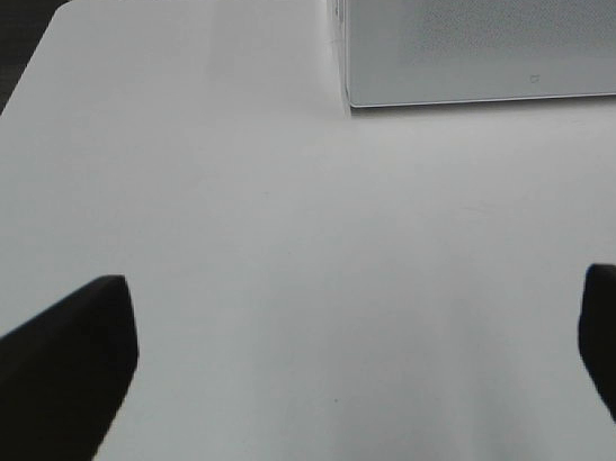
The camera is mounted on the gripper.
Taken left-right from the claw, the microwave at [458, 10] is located 86 millimetres right.
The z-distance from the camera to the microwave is 450 millimetres.
